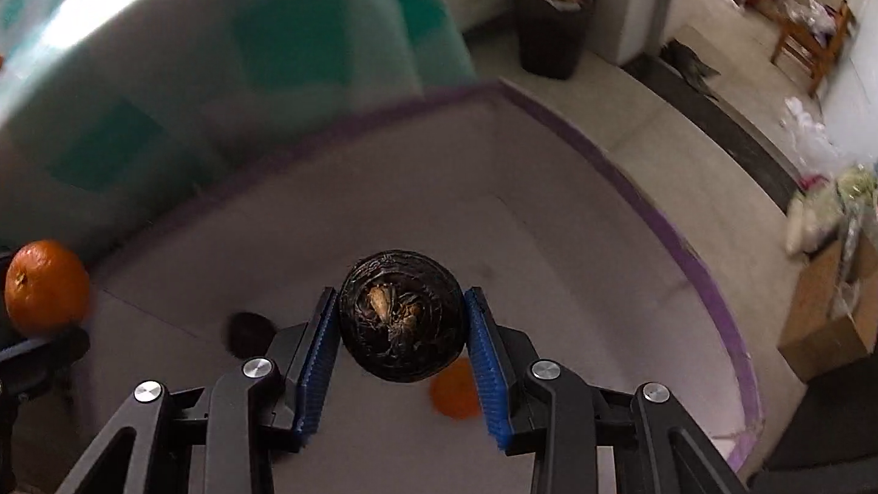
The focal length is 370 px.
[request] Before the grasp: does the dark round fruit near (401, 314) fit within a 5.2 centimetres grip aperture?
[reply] Yes.
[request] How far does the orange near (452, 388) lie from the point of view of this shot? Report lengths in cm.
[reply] The distance between the lens and the orange near (452, 388) is 20.3 centimetres.
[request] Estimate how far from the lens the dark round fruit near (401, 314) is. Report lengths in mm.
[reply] The camera sees the dark round fruit near (401, 314) at a depth of 103 millimetres.
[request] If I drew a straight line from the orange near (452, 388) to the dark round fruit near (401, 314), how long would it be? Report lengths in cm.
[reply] In the real scene, the orange near (452, 388) and the dark round fruit near (401, 314) are separated by 13.0 centimetres, point to point.
